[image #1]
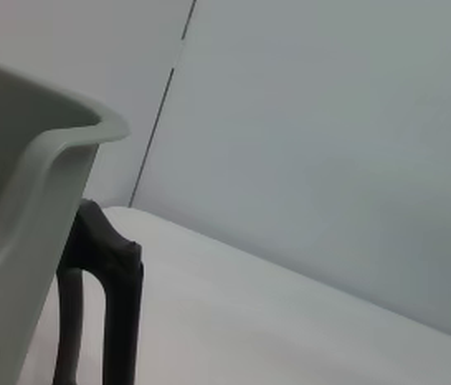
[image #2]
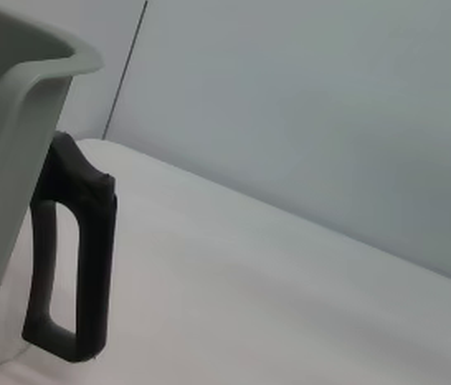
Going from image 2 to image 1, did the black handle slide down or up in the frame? Down
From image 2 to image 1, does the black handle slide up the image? No
